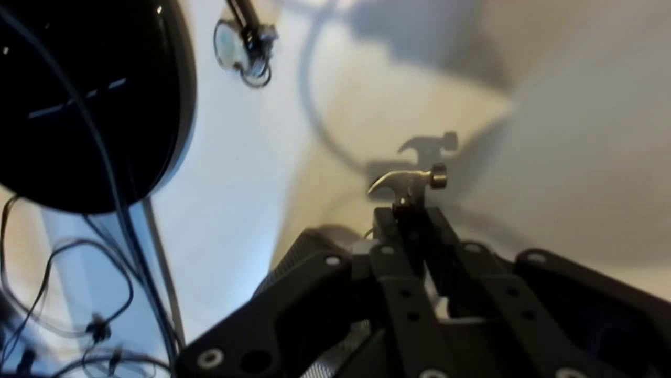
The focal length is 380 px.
Please report the distance between the lens and the point at (140, 198).
A. 26.6 cm B. 14.3 cm
A
How far is the point at (411, 90) from where the picture was taken?
A. 12.9 cm B. 7.5 cm C. 22.4 cm
C
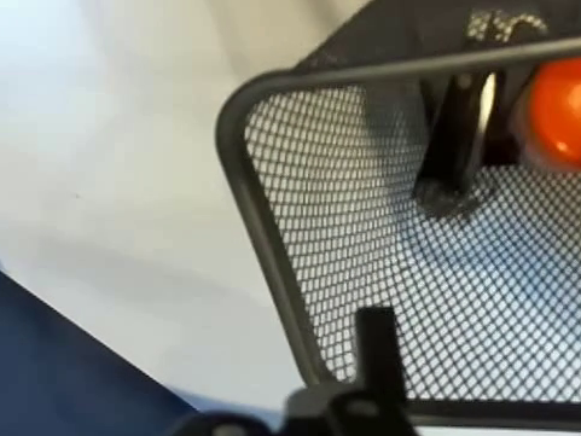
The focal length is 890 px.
Please report the distance between the lens and the point at (160, 323).
A. 118.3 cm B. 39.6 cm C. 68.4 cm D. 22.9 cm
B
How far is the point at (129, 79) from where the picture was taken?
A. 68.5 cm B. 32.7 cm C. 15.7 cm
B
